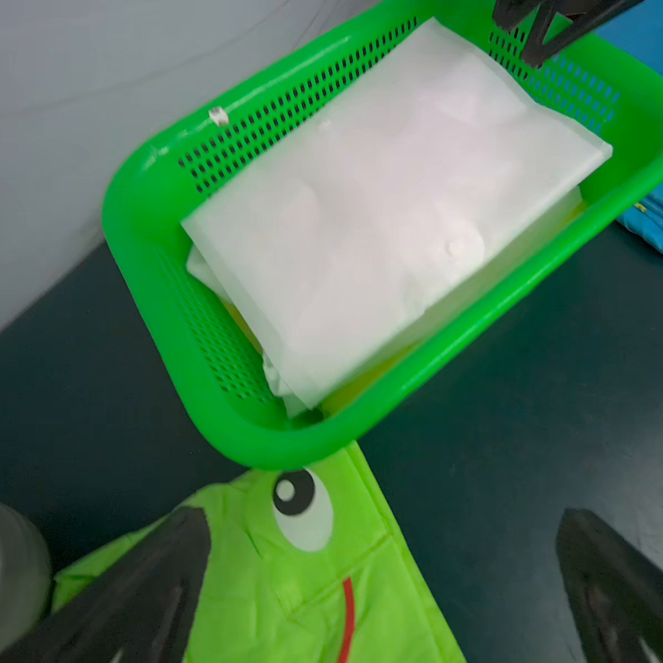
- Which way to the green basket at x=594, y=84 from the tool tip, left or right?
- right
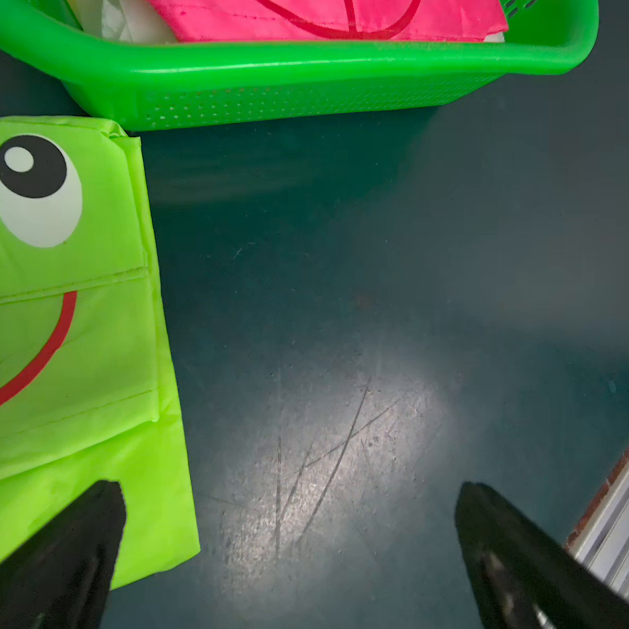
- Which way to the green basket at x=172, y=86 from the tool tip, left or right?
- left
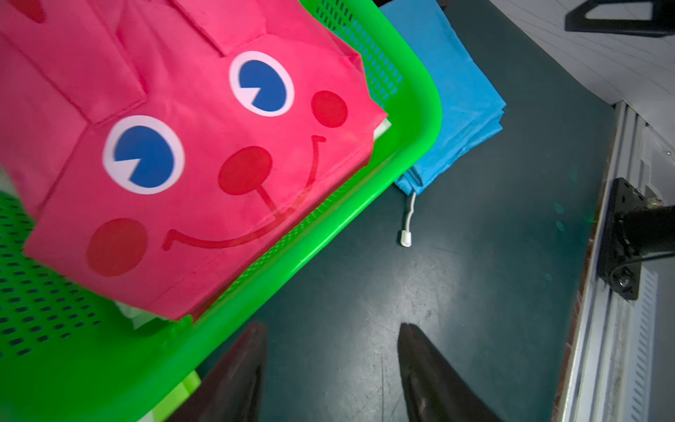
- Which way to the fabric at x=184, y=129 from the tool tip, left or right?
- left
